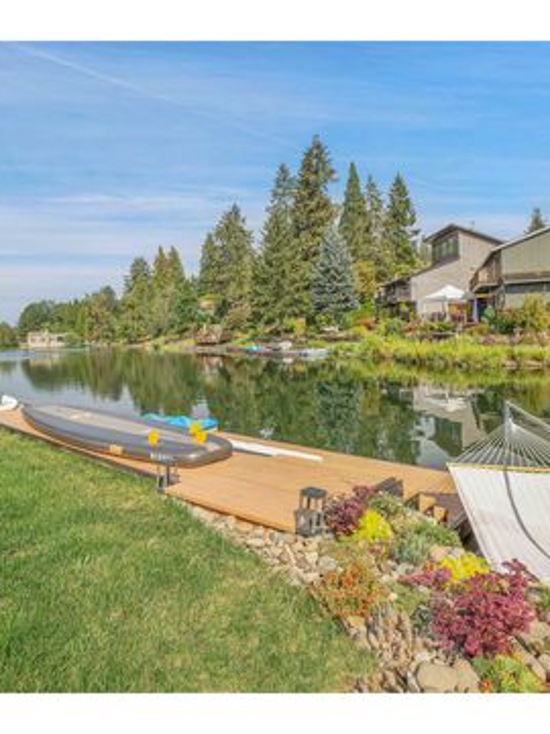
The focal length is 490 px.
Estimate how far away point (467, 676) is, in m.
2.756
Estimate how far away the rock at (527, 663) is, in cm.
288.5
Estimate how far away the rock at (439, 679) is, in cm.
271.7
